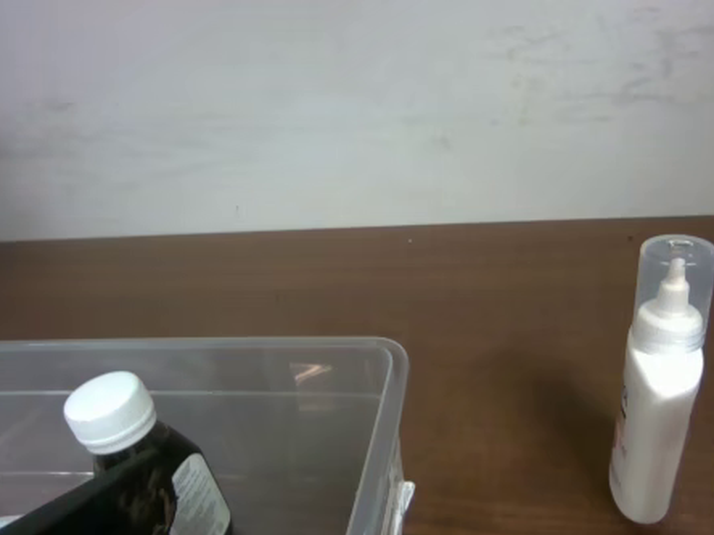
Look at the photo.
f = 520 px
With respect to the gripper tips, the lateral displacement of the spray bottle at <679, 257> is 10.6 cm to the right.
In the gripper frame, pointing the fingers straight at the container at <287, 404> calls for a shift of 8.3 cm to the left and 12.2 cm down.
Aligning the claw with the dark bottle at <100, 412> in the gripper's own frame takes 13.4 cm to the left and 6.5 cm down.
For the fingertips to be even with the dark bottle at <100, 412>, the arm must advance 10.1 cm.
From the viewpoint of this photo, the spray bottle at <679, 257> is 21.6 cm away.
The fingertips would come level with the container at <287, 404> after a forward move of 18.3 cm.
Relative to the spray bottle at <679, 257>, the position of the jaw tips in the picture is lower.
